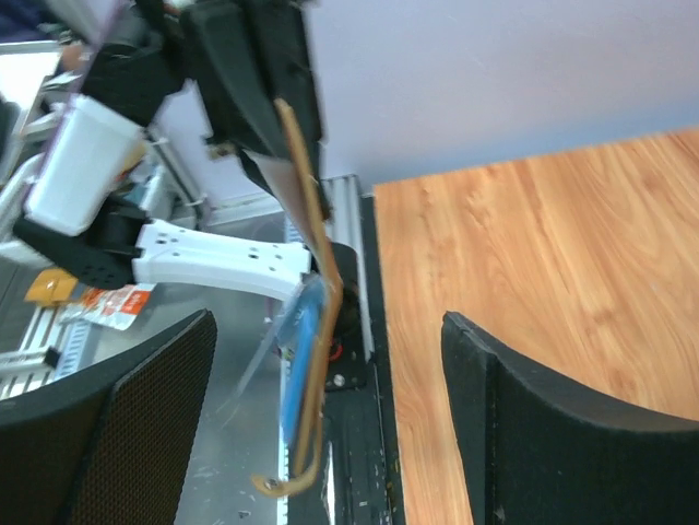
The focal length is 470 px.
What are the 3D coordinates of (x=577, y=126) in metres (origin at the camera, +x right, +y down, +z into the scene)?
(0.386, -0.230, 0.792)

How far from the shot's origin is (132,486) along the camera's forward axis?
9.1 cm

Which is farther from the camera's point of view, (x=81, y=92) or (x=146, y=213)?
(x=146, y=213)

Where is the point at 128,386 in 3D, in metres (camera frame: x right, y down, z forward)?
(-0.042, 0.024, 0.089)

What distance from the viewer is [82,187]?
0.424m

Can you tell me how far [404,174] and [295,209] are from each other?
635mm

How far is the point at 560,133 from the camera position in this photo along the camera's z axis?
2.629ft

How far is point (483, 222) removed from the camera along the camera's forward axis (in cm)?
73.5

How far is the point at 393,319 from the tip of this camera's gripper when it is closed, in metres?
0.523

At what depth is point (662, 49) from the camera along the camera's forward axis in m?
0.693

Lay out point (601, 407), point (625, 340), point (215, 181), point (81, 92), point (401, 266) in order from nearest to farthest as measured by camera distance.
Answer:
point (601, 407) < point (81, 92) < point (625, 340) < point (401, 266) < point (215, 181)

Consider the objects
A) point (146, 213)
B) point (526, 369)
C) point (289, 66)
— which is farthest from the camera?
point (146, 213)

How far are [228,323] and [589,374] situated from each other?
495mm

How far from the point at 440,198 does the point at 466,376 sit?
69.1 centimetres

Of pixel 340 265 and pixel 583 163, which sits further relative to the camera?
pixel 583 163

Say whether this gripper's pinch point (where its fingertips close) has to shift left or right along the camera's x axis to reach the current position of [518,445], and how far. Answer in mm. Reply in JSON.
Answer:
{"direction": "right", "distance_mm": 36}

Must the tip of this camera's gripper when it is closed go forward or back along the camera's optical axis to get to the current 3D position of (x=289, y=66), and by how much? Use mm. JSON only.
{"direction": "forward", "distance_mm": 98}

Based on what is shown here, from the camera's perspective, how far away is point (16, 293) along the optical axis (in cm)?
87.1

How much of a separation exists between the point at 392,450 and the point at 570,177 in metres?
0.506

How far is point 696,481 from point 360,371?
58.7 centimetres

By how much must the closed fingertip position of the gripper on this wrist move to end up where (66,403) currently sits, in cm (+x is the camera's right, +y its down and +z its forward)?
(-4.0, 0.4, -7.3)

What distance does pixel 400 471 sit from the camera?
21.31 inches

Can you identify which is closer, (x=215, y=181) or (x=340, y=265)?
(x=340, y=265)

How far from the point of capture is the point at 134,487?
0.300ft

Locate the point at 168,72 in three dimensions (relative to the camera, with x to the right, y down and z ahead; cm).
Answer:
(-12.6, -13.2, 32.5)

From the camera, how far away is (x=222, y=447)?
1.971 feet

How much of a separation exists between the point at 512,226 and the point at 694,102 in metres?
0.381
